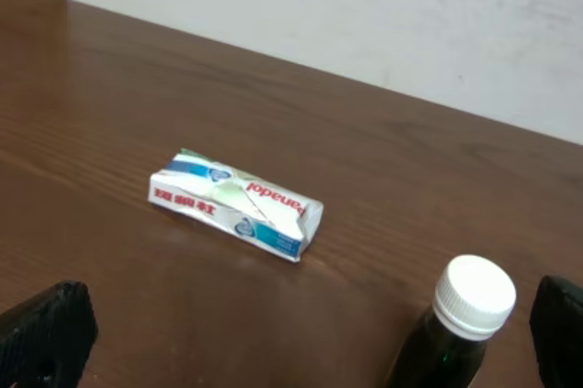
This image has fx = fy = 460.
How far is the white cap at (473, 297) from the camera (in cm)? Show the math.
Real span: about 3.3 cm
Edge pixels: (456, 332), (491, 262)
Apparent span = sqrt((491 - 456)^2 + (332 - 262)^2) = 78 px
Depth = focal length * real span / apparent span = 460 * 3.3 / 78 = 19.5 cm
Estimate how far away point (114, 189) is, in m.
0.362
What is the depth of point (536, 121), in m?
0.573
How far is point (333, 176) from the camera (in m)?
0.428
